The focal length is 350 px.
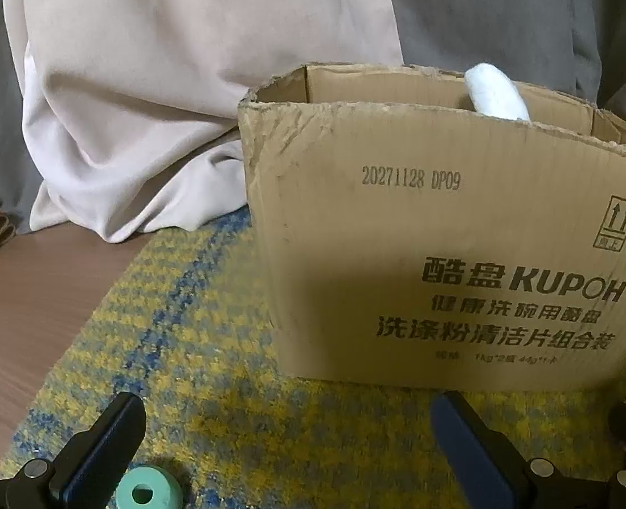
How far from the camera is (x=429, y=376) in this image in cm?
17.3

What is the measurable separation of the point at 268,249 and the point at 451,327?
0.088 metres

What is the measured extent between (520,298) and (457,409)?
0.219ft

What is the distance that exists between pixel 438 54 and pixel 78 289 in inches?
17.46

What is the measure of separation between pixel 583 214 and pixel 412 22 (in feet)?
1.047

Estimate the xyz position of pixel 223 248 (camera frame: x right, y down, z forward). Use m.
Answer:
(-0.081, -0.006, 0.315)

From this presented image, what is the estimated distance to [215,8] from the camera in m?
0.280

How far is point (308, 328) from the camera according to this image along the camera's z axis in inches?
6.43

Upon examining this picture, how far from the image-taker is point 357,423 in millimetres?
170

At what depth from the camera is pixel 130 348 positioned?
8.63 inches

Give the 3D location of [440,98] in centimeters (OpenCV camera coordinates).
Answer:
(8.9, -11.1, 21.8)

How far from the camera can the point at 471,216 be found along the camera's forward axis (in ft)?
0.376

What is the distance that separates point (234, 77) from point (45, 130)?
20.9cm

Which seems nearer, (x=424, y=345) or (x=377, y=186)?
(x=377, y=186)

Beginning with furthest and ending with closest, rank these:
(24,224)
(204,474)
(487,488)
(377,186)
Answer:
(24,224) → (204,474) → (377,186) → (487,488)

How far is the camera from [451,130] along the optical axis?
0.099m

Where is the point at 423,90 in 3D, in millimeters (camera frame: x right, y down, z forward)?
(77, -115, 218)

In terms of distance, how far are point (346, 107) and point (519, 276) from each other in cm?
9.2

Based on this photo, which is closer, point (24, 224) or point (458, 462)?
point (458, 462)

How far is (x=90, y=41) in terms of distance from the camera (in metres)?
0.222

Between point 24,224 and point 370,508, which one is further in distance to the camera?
point 24,224

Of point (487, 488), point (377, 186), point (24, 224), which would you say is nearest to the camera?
point (487, 488)

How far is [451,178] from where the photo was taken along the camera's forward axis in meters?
0.108
